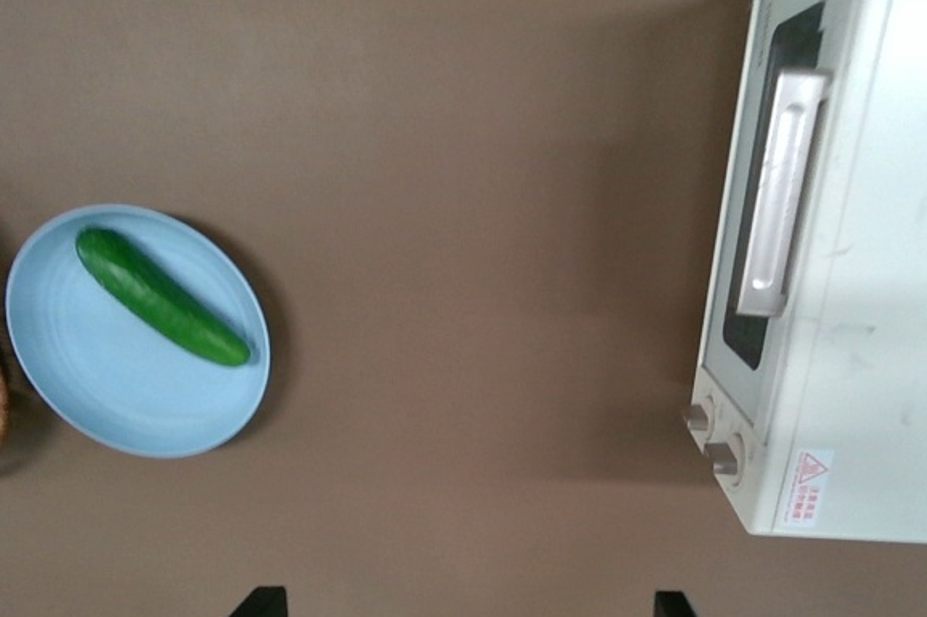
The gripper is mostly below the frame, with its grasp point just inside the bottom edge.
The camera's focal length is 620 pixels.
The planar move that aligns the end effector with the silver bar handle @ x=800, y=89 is 15.7 cm to the right and 18.3 cm up.
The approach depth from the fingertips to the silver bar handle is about 19.6 cm.
